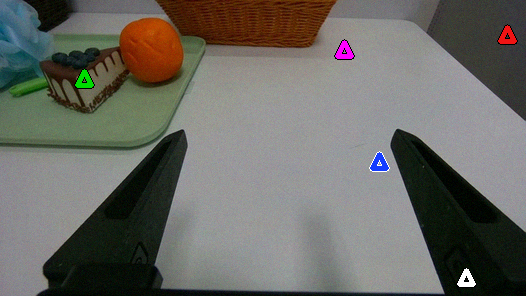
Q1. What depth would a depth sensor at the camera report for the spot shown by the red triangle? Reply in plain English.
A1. The camera is 57.0 cm from the spot shown by the red triangle.

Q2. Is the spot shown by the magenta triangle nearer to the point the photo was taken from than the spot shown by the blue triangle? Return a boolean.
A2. false

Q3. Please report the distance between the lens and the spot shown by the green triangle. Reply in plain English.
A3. Depth: 28.2 cm.

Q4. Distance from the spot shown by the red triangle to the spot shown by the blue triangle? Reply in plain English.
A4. About 58.3 cm apart.

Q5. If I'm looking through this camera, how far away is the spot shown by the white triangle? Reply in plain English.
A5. About 7.0 cm from the camera.

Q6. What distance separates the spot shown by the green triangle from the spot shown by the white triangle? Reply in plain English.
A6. Around 34.3 cm, point to point.

